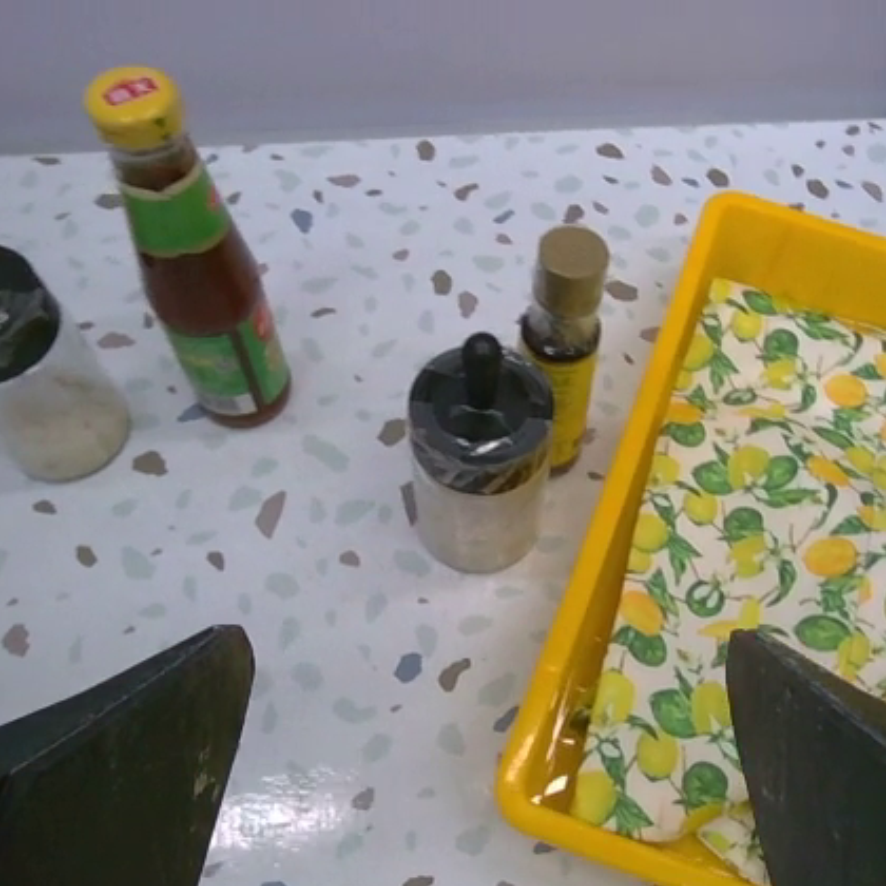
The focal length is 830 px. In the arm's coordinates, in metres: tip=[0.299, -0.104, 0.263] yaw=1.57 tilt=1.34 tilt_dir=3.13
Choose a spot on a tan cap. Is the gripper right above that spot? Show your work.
Tan cap: at (572, 254)
Where the gripper would land: (480, 831)
Offset right in the picture ~ 0.031 m
Offset up in the picture ~ 0.196 m
Picture right, in the arm's axes = (cos(yaw), sin(yaw)) = (cos(1.57), sin(1.57)) = (0.001, 1.000)
Picture up, in the arm's axes = (-sin(yaw), cos(yaw)) = (-1.000, 0.001)
Move = offset right * picture right + offset up * picture up = 0.031 * (0.001, 1.000) + 0.196 * (-1.000, 0.001) = (-0.196, 0.031) m
New position = tip + move = (0.299, -0.104) + (-0.196, 0.031) = (0.103, -0.073) m
Length of the move = sqrt((-0.196)**2 + 0.031**2) = 0.198 m
Lined up (within 0.02 m)? 0.198 >= 0.02, so no
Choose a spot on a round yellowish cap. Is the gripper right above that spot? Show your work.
Round yellowish cap: at (136, 110)
Where the gripper would land: (480, 831)
Offset right in the picture ~ -0.131 m
Offset up in the picture ~ 0.220 m
Picture right, in the arm's axes = (cos(yaw), sin(yaw)) = (cos(1.57), sin(1.57)) = (0.001, 1.000)
Picture up, in the arm's axes = (-sin(yaw), cos(yaw)) = (-1.000, 0.001)
Move = offset right * picture right + offset up * picture up = -0.131 * (0.001, 1.000) + 0.220 * (-1.000, 0.001) = (-0.220, -0.131) m
New position = tip + move = (0.299, -0.104) + (-0.220, -0.131) = (0.079, -0.235) m
Length of the move = sqrt((-0.220)**2 + (-0.131)**2) = 0.256 m
Lined up (within 0.02 m)? 0.256 >= 0.02, so no
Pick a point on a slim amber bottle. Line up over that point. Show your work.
Slim amber bottle: at (203, 279)
Where the gripper would land: (480, 831)
Offset right in the picture ~ -0.126 m
Offset up in the picture ~ 0.212 m
Picture right, in the arm's axes = (cos(yaw), sin(yaw)) = (cos(1.57), sin(1.57)) = (0.001, 1.000)
Picture up, in the arm's axes = (-sin(yaw), cos(yaw)) = (-1.000, 0.001)
Move = offset right * picture right + offset up * picture up = -0.126 * (0.001, 1.000) + 0.212 * (-1.000, 0.001) = (-0.212, -0.126) m
New position = tip + move = (0.299, -0.104) + (-0.212, -0.126) = (0.087, -0.230) m
Length of the move = sqrt((-0.212)**2 + (-0.126)**2) = 0.247 m
Lined up already (within 0.02 m)? 0.247 >= 0.02, so no
